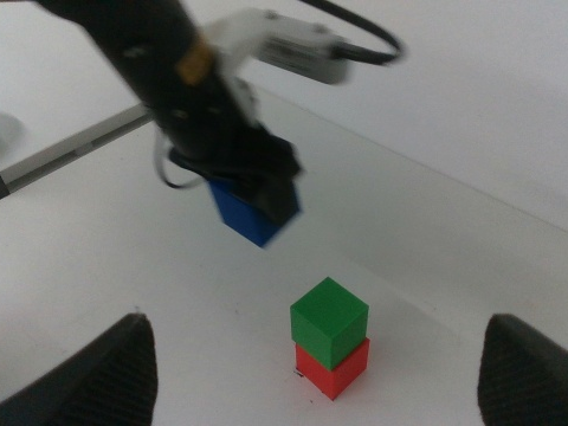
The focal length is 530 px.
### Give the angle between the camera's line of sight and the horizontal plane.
43 deg

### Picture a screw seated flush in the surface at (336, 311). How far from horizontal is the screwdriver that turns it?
89 deg

